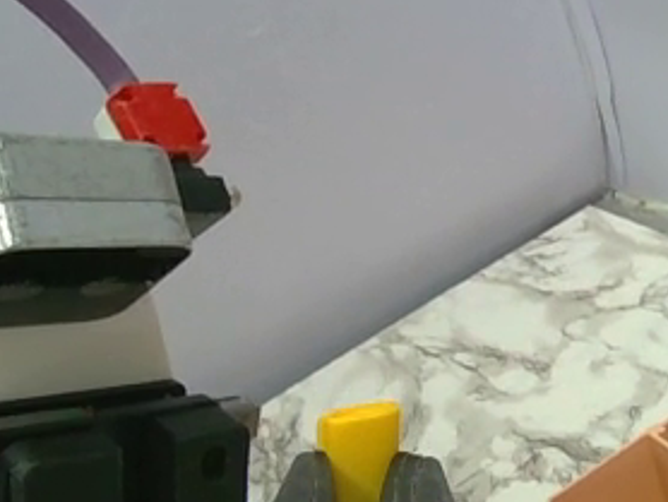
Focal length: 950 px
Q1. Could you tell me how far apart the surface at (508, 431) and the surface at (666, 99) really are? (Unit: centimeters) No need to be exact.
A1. around 31 centimeters

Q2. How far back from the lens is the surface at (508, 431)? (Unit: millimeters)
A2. around 611 millimeters

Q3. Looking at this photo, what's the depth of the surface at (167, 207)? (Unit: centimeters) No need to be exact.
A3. around 19 centimeters

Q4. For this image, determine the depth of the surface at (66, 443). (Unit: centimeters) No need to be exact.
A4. around 19 centimeters

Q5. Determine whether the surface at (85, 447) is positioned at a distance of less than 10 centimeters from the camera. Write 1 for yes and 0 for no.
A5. 0

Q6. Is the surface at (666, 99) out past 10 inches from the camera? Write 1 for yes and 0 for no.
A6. 1

